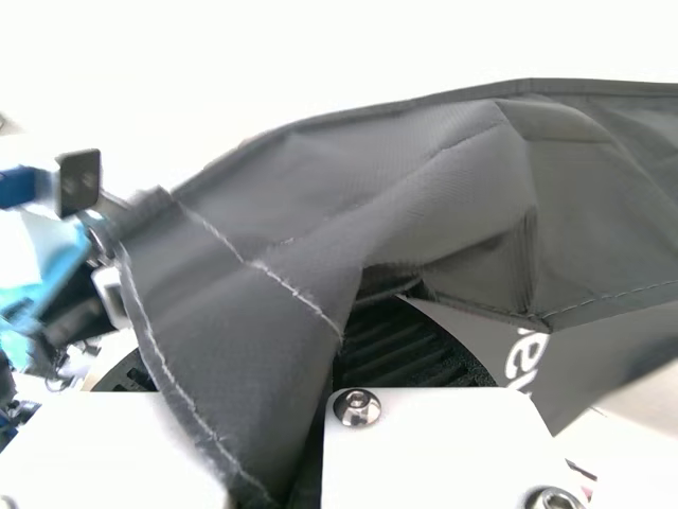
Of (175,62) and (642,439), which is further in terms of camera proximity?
(175,62)

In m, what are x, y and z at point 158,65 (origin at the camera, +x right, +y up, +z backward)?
(-0.313, 0.325, -0.712)

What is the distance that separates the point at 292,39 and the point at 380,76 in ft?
0.429

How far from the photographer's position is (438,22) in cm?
45.4

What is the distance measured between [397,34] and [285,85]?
0.201m

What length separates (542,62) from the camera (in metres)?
0.447

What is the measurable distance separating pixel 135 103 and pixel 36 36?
0.805ft

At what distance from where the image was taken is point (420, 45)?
1.616 feet

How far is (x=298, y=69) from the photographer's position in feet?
1.963

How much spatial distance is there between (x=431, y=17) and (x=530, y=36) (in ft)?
0.344

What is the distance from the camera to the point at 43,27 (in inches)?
30.86

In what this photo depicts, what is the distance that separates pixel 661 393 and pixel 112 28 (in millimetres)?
918

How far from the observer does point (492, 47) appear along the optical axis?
1.494 ft

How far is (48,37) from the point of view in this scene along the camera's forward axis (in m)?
0.799

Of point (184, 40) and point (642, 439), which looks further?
point (184, 40)

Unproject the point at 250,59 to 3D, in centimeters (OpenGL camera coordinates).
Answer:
(-13.4, 29.1, -62.2)

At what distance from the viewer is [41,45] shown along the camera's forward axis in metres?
0.825

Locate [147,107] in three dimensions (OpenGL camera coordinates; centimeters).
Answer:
(-36.5, 27.8, -78.6)

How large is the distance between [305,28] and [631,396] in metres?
0.564

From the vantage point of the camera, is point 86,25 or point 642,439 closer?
point 642,439

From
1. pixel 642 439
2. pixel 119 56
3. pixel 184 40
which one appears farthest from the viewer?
pixel 119 56

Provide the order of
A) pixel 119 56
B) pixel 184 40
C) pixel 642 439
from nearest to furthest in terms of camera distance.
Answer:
pixel 642 439, pixel 184 40, pixel 119 56

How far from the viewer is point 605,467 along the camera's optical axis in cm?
38.9
